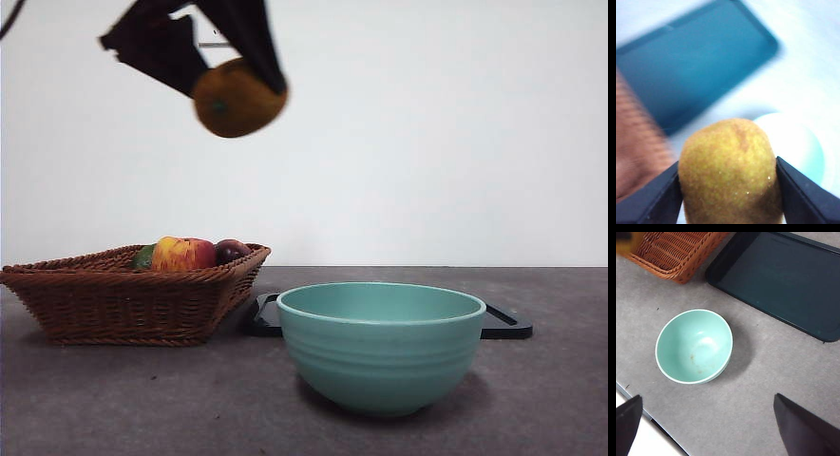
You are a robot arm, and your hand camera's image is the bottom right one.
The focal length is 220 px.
Q: How far must the end effector move forward until its tips are level with the black tray located at (793, 279)? A rough figure will do. Reply in plain English.
A: 30cm ahead.
Q: The black tray located at (793, 279) relative to the end effector axis, up/down, as seen from the wrist camera? A rough figure will do. Reply in plain English.
A: Move 4cm up.
Q: From the jaws, how far left or right is the black tray located at (793, 279)? A rough figure will do. Reply in plain English.
A: For the black tray located at (793, 279): 15cm right.
